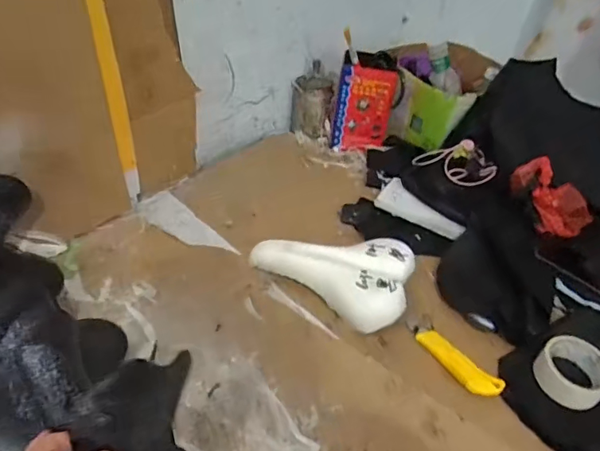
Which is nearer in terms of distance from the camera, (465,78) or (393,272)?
(393,272)

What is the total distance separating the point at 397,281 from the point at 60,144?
532 mm

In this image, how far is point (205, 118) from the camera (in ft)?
3.082

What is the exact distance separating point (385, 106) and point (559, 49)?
1.518ft

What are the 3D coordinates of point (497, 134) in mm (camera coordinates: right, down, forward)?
(394, -181, 996)

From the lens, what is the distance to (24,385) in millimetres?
492

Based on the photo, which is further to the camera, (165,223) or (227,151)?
(227,151)

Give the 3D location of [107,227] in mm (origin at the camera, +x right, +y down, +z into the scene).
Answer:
(-324, 3, 842)

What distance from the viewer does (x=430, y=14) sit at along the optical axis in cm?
120.9

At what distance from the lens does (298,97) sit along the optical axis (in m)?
1.103

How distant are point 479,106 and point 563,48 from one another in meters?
0.308

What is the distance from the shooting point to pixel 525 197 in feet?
2.811

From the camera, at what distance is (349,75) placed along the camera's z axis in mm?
1006

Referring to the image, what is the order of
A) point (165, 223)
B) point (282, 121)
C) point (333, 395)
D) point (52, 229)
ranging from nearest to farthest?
point (333, 395) → point (52, 229) → point (165, 223) → point (282, 121)

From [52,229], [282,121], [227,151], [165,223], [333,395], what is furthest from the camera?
[282,121]

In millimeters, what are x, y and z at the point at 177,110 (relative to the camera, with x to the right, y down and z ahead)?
(-211, -199, 863)

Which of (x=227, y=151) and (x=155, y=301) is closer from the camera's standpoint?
(x=155, y=301)

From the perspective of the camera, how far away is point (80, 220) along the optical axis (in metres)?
0.828

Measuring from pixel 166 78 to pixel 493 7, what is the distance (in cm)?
76.3

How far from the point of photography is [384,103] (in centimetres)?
103.1

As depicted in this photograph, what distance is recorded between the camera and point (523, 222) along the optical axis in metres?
0.861

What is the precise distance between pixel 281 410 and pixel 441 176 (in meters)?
0.570

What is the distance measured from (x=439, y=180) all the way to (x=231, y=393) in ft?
1.907
